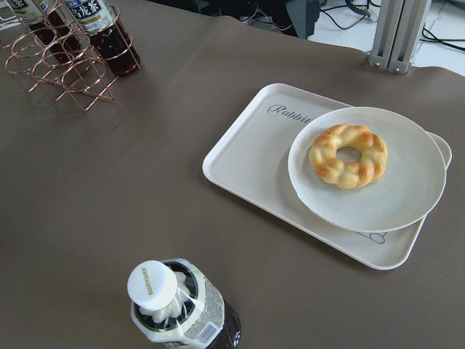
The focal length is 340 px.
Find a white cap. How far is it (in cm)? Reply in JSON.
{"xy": [152, 283], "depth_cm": 22.8}
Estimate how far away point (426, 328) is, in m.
0.365
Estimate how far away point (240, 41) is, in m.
0.687
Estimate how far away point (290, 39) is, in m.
0.661
